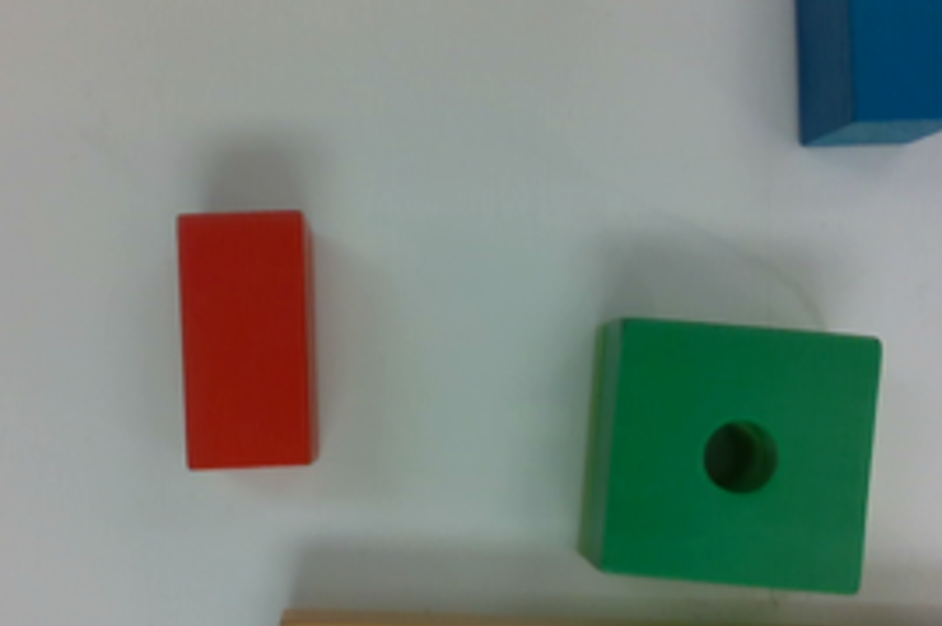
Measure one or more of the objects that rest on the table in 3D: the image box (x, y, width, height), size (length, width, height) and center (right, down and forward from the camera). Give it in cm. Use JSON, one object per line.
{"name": "green block with hole", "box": [581, 318, 301, 277], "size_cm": [6.1, 5.9, 3.0], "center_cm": [5.9, 3.4, 26.6]}

